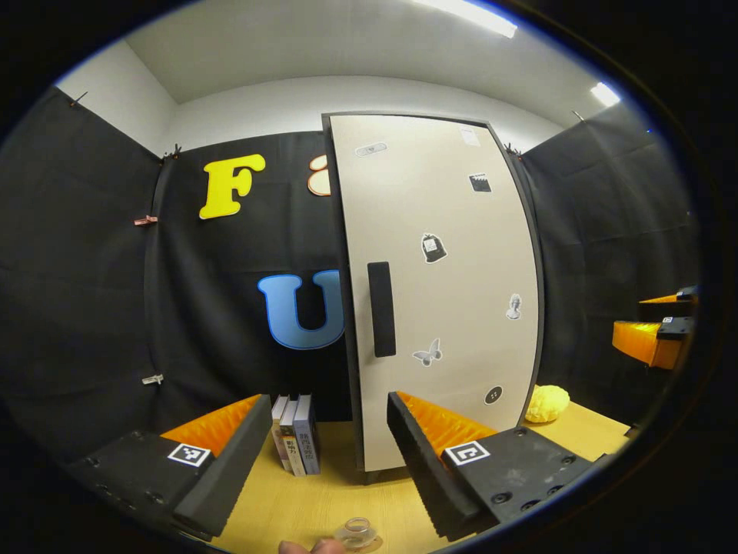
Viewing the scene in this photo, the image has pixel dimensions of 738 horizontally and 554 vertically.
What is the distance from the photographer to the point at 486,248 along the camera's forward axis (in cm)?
39.7

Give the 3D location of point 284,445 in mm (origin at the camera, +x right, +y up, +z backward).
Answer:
(-170, -439, -410)

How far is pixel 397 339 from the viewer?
0.368 meters

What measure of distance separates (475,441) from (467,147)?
0.531 m

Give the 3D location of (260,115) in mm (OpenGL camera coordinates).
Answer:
(-476, 899, -863)

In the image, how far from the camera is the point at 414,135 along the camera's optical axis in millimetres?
405

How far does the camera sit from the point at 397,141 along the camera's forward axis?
1.310 feet

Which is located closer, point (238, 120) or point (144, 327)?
point (144, 327)

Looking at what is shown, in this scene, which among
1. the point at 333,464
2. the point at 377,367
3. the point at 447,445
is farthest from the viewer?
the point at 333,464

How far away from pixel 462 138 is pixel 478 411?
612 millimetres

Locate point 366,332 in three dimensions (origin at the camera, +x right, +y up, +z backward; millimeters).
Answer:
(-3, -96, -365)

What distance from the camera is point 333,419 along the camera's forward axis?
0.770m

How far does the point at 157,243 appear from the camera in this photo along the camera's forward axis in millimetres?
691

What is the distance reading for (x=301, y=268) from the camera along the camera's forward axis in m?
0.810

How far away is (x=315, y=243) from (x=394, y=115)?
551mm

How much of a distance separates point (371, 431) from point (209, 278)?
76.9cm

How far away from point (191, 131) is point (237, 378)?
1.332 m

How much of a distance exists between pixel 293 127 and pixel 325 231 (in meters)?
0.619

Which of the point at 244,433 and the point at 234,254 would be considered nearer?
the point at 244,433

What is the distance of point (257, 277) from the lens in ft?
2.560

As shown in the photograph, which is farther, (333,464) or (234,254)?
(234,254)

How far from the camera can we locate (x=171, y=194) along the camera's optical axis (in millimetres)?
733

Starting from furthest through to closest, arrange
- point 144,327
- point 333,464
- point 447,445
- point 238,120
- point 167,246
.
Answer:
1. point 238,120
2. point 167,246
3. point 144,327
4. point 333,464
5. point 447,445
